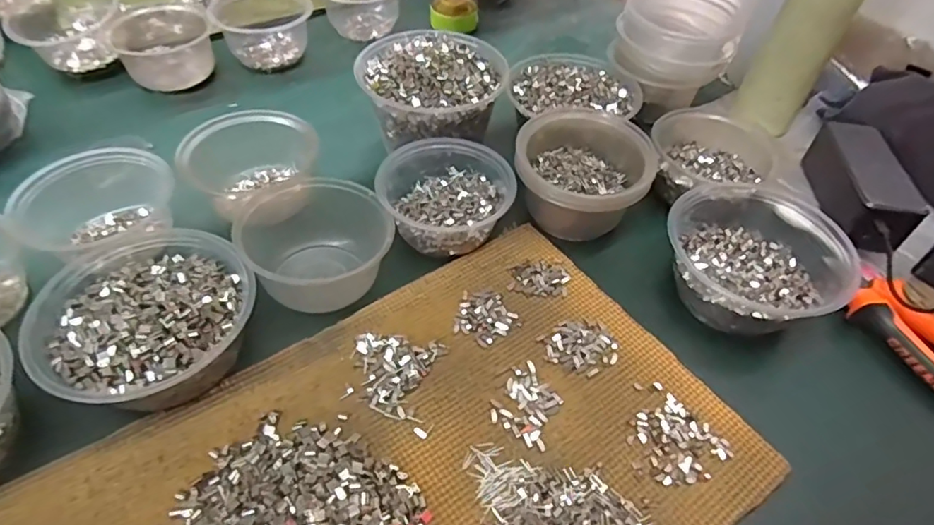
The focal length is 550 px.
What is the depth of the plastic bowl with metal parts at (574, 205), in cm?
48.6
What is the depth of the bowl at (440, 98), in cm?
55.3
